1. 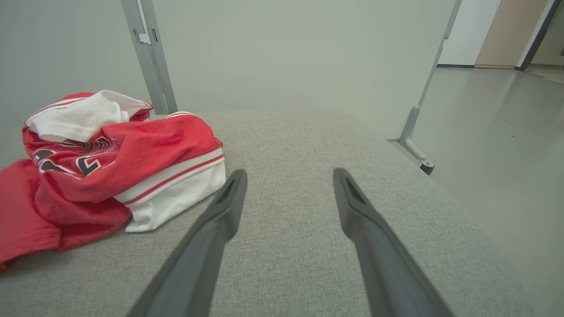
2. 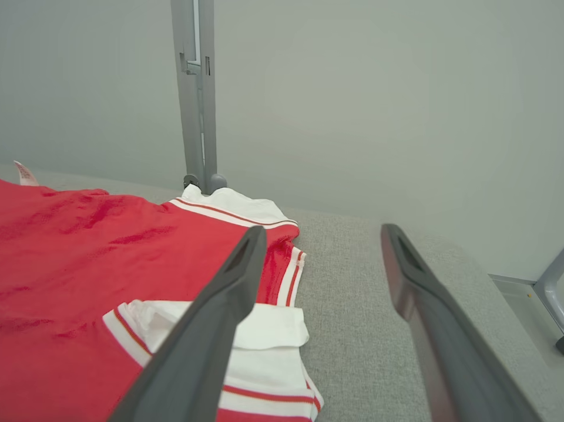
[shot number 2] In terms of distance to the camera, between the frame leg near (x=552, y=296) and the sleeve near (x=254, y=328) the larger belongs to the frame leg.
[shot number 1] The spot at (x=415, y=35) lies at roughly 763 mm from the camera.
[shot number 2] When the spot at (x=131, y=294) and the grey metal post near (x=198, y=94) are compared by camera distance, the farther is the grey metal post near (x=198, y=94).
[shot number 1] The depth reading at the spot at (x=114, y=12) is 559 mm.
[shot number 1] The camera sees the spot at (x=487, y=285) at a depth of 188 mm.
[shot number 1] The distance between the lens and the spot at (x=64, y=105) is 256 mm.
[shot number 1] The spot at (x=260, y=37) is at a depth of 676 mm.
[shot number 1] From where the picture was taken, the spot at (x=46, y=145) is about 244 mm away.
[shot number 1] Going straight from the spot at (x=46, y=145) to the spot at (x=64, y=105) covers 53 mm.
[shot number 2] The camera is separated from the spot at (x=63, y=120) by 696 mm.
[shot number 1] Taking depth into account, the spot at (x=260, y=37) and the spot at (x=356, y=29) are 325 mm apart.
